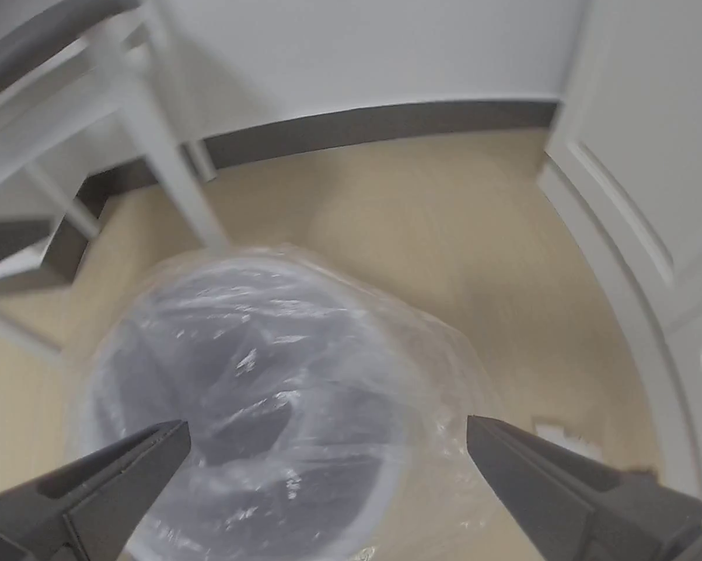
(1) Checking: how far is pixel 239,108 from my camera right now?
Solution: around 56.0 centimeters
(2) What is the distance between the camera and pixel 193,16?
Solution: around 37.9 centimeters
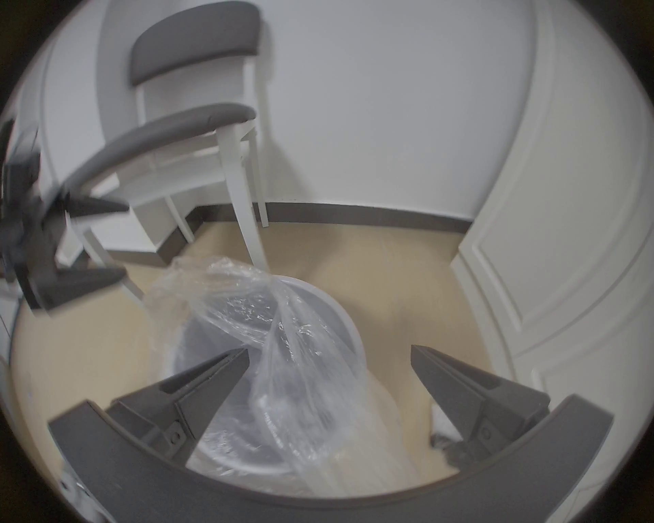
(3) Checking: how far is pixel 339,218 from my camera right now?
Solution: around 71.0 centimeters
(4) What is the distance between the camera and pixel 450,349?
Solution: around 38.7 centimeters
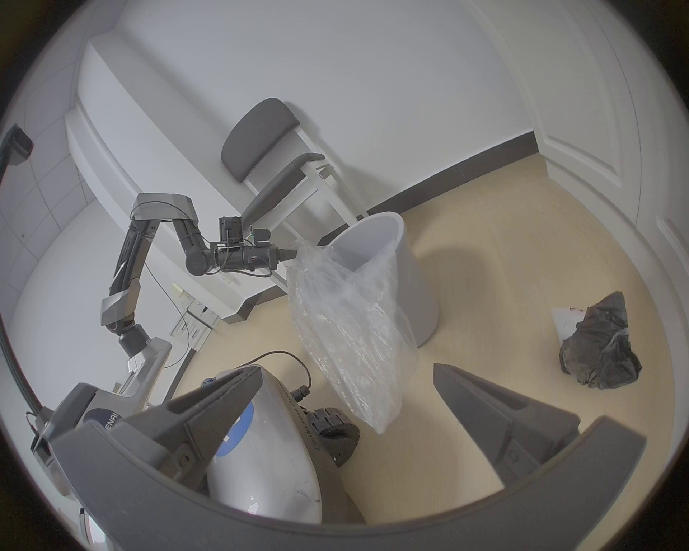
(5) Checking: how far is pixel 310,232 from my camera right now?
Solution: around 103.7 centimeters
(6) What is the distance between the camera and pixel 387,221?
Solution: around 34.6 centimeters
